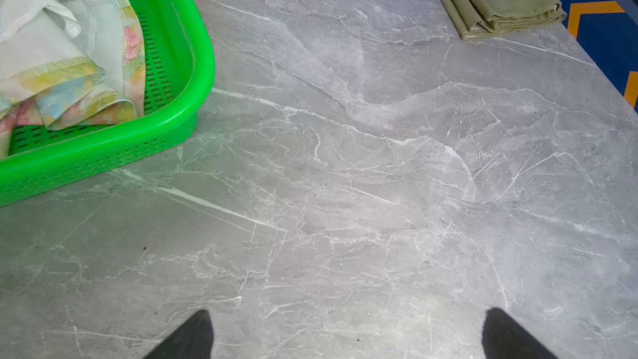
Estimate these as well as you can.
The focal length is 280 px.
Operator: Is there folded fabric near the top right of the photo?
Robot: Yes, a folded olive-khaki cloth lies near the top right.
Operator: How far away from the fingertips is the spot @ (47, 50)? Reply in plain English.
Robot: My estimate: 34.3 centimeters.
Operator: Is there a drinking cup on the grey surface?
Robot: No, there's no cup.
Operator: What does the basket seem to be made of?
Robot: Green plastic
